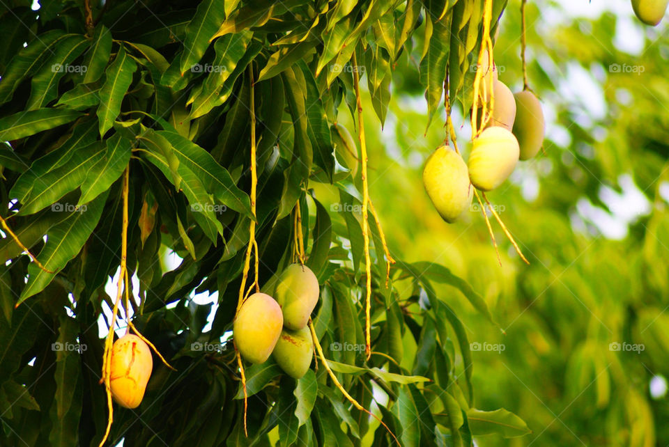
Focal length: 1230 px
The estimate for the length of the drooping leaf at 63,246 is 0.6 feet.
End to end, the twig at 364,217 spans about 1.3 feet.
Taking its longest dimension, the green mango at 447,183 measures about 0.3 feet.
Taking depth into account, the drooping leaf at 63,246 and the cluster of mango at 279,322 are 1.1 feet apart.
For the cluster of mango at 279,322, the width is 0.3 feet.
